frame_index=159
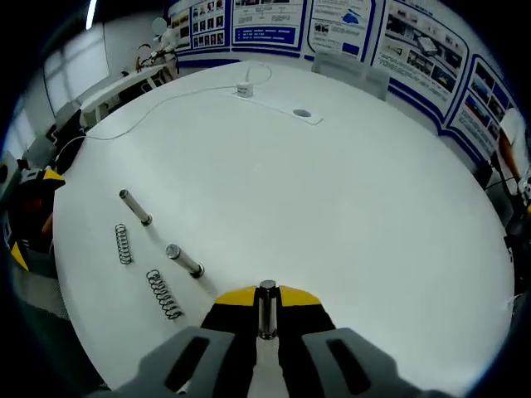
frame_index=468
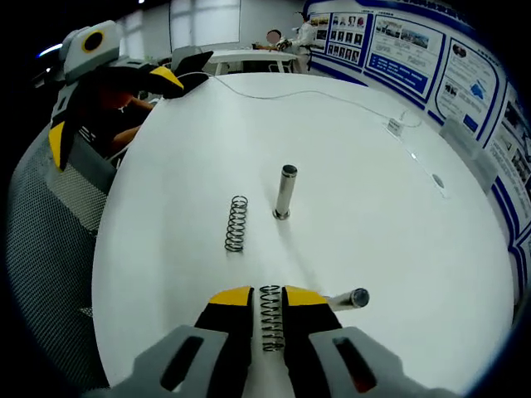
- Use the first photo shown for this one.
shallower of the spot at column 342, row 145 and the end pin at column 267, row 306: The end pin at column 267, row 306.
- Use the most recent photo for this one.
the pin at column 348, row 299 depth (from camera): 7.8 centimetres.
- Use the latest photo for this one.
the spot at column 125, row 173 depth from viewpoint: 19.4 centimetres.
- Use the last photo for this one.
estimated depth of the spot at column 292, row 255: 14.6 centimetres.
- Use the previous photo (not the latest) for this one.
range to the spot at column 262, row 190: 21.9 centimetres.
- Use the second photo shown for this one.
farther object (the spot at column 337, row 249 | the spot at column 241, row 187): The spot at column 241, row 187.
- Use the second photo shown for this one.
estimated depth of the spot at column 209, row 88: 41.5 centimetres.
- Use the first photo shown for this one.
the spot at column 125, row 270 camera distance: 14.1 centimetres.
